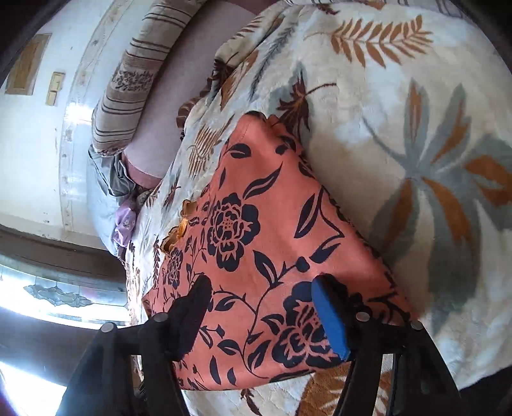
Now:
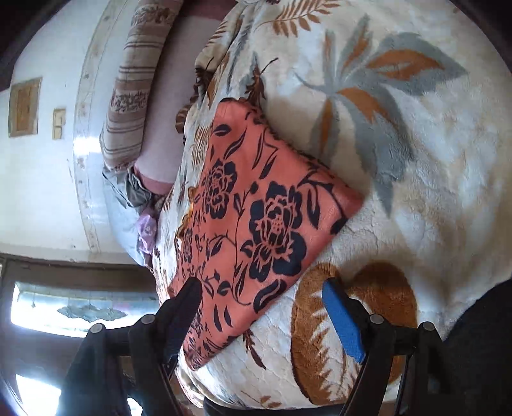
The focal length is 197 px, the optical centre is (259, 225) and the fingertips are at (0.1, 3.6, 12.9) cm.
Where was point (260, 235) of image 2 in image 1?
[295, 318]
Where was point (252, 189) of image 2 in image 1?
[297, 266]
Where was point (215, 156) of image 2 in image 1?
[228, 185]
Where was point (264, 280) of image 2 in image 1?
[292, 367]
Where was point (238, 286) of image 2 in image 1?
[254, 359]
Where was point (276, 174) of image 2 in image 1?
[338, 268]
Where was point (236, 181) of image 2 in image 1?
[258, 234]
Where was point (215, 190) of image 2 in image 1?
[226, 233]
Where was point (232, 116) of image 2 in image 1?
[257, 139]
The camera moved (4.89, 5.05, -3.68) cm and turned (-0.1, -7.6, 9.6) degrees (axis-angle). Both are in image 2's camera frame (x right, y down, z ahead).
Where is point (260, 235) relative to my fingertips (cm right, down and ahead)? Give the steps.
In image 1: (295, 318)
Lens distortion: too large to triangulate
Depth ~ 15.4 cm
Right of the camera = (x - centre x) * depth / focal length = (260 - 259) * 15.4 / 197 = 0.1 cm
Down from the camera = (y - centre y) * depth / focal length = (235 - 225) * 15.4 / 197 = 0.8 cm
From the fingertips = (right, down, depth) - fingertips = (0.1, 0.8, 15.4) - (0.1, 3.6, 12.9) = (0.0, -2.8, 2.5) cm
Between the fingers? no
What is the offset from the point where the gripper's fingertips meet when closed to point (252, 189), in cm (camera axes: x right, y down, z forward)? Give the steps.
In image 1: (297, 266)
Lens distortion: small
Corrected for the turn = (297, 266) rotated by (0.1, 7.6, -9.6) degrees = (331, 258)
Disparity in x = 331 - 252 = 79 px
Pixels from centre = 331 - 259 = 72 px
Depth = (focal length * move right - pixels from centre * move ahead) / disparity = (197 * 4.89 - 72 * (-3.68)) / 79 = (963.33 - (-264.96)) / 79 = 1228.29 / 79 = 15.5 cm
Right of the camera = (x - centre x) * depth / focal length = (252 - 259) * 15.5 / 197 = -0.6 cm
Down from the camera = (y - centre y) * depth / focal length = (189 - 225) * 15.5 / 197 = -2.8 cm
From the fingertips = (right, down, depth) - fingertips = (-0.6, -2.8, 15.5) - (0.1, 3.6, 12.9) = (-0.7, -6.4, 2.6) cm
Between the fingers? no
